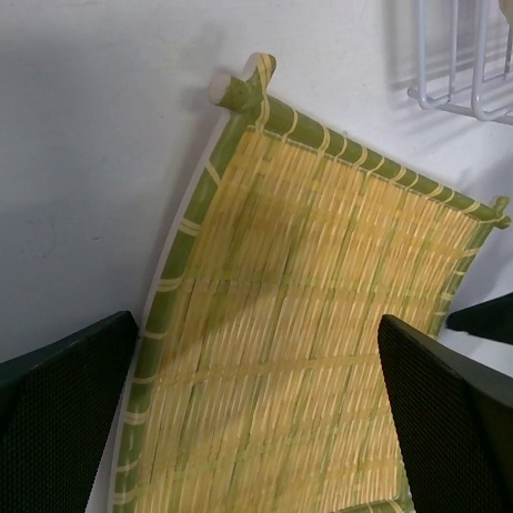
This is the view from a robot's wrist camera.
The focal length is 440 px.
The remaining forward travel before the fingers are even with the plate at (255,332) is 1.3 cm.
